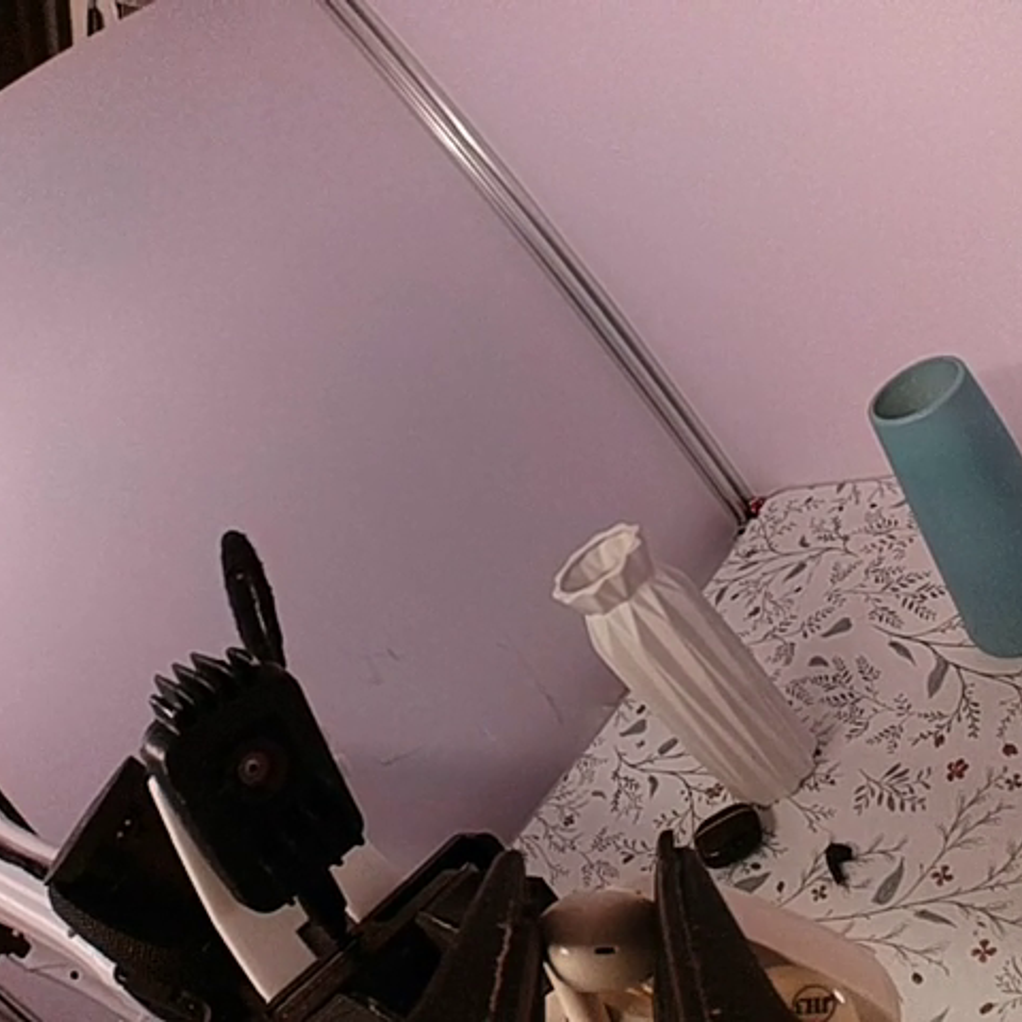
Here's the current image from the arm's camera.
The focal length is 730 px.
the white ribbed vase @ x=654, y=627_width ... 74 mm
direct distance the white ribbed vase @ x=654, y=627–the teal vase @ x=971, y=490 ... 216 mm
